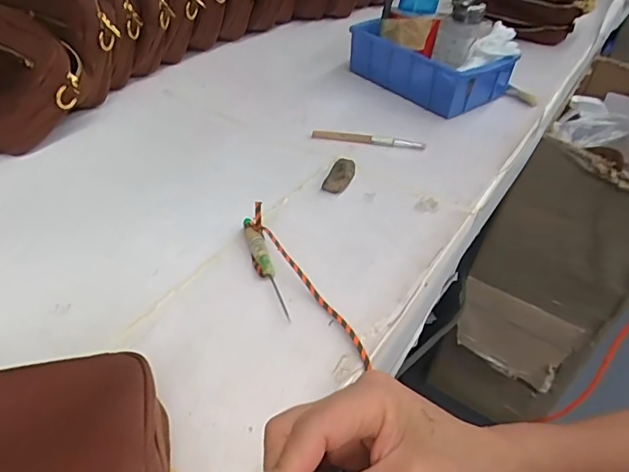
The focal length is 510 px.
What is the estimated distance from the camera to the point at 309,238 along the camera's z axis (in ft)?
1.474

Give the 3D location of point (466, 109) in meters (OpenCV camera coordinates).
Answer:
(0.206, -0.171, 0.688)

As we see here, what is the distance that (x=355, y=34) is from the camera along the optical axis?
2.285 ft

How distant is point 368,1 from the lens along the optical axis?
3.223ft

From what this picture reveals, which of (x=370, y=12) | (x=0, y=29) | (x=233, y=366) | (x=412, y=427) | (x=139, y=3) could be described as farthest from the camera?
(x=370, y=12)

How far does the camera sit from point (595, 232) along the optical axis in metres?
0.790

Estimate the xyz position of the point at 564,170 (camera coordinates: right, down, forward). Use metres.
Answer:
(0.371, -0.097, 0.753)

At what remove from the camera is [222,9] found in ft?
2.466

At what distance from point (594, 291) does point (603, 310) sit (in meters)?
0.047

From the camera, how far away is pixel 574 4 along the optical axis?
86.8 cm

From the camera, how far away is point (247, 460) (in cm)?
30.1

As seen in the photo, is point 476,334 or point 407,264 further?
point 476,334

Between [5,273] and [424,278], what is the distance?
333 millimetres

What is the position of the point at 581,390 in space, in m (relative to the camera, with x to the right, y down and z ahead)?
(0.536, 0.311, 1.018)

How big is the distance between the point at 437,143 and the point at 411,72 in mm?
125

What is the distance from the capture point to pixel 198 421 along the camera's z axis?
31.5 centimetres

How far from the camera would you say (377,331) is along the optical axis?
37.3 centimetres

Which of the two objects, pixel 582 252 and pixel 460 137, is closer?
pixel 460 137

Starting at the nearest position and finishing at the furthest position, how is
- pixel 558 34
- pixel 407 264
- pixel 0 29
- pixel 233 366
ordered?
pixel 233 366 < pixel 407 264 < pixel 0 29 < pixel 558 34

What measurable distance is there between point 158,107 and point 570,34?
0.760m

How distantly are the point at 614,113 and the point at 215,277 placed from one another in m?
0.981

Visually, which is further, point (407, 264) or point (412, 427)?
point (407, 264)

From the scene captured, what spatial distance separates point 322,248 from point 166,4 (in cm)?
43.2
